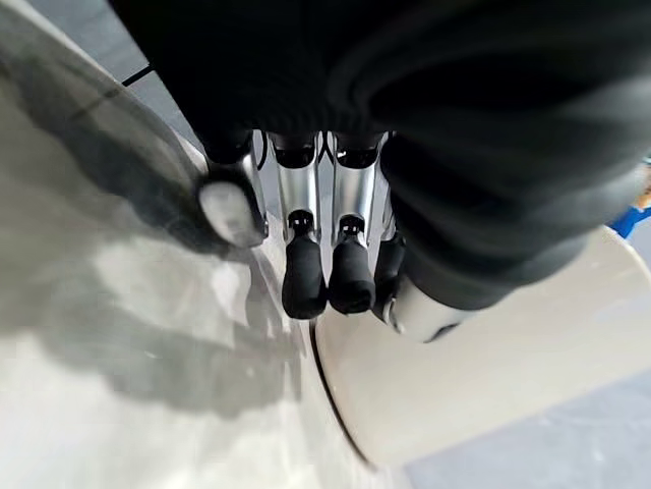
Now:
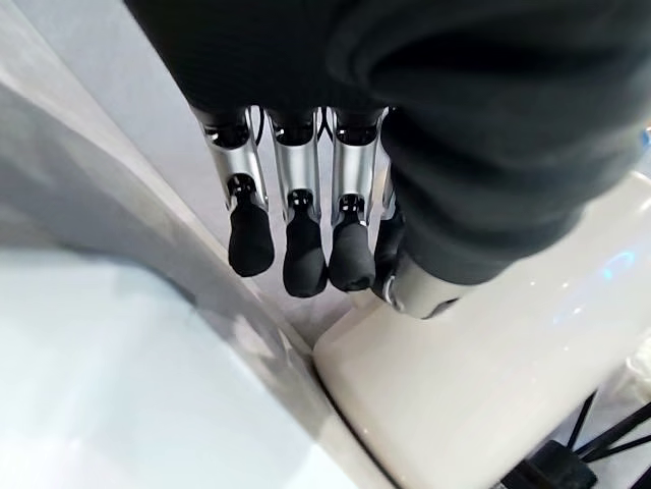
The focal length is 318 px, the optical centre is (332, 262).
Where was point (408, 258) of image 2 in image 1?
on the gripper
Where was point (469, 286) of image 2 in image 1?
on the gripper
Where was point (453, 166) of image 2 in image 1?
on the gripper
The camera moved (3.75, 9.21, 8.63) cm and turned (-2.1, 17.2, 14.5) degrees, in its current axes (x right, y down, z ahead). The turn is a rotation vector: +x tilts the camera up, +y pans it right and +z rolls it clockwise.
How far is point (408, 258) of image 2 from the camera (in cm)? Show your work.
Match in image 1: it moves with the camera, so can't triangulate
Depth ≈ 10.0 cm
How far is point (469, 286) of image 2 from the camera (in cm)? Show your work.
Match in image 1: it moves with the camera, so can't triangulate
Depth ≈ 9.5 cm
